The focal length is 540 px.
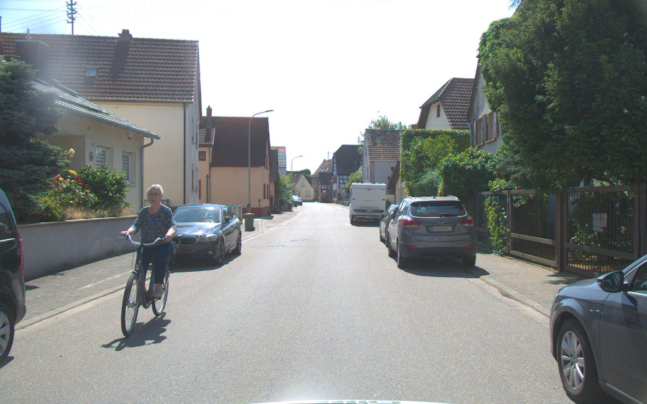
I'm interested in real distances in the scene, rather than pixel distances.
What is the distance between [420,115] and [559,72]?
32.5 m

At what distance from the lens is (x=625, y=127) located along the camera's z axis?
8.82 meters

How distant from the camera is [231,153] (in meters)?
49.6

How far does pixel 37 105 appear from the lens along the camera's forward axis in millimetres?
10574

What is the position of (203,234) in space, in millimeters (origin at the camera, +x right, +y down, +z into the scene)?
(-3068, 844, 13342)

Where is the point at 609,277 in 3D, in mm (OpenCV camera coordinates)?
(1855, 501, 3604)

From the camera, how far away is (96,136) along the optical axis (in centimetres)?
1961

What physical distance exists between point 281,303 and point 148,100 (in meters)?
23.4

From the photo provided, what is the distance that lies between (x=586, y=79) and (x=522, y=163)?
3145 millimetres

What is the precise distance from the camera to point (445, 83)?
39793 millimetres

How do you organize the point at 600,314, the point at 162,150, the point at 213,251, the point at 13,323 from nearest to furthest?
the point at 600,314
the point at 13,323
the point at 213,251
the point at 162,150

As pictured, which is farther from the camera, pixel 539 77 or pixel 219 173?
pixel 219 173

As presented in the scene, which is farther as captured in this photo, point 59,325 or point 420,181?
point 420,181

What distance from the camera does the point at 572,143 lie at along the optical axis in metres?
9.64

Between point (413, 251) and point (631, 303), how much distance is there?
876cm

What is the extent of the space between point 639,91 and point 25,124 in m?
11.2

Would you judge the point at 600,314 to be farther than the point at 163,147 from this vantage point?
No

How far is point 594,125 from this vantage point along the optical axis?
31.0ft

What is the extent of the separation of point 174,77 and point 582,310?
2961 centimetres

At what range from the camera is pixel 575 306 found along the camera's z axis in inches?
170

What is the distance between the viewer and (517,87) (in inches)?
422

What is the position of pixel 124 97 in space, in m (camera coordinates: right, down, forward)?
(-10.95, -5.19, 29.11)

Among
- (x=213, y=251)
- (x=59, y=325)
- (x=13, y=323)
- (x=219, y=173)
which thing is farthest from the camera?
(x=219, y=173)
